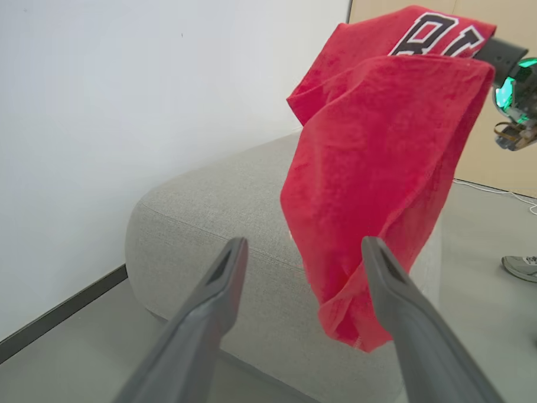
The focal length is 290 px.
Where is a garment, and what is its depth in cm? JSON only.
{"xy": [385, 101], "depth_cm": 17.4}
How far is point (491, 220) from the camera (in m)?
1.389
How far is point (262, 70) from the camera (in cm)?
104.1
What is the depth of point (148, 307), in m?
0.557
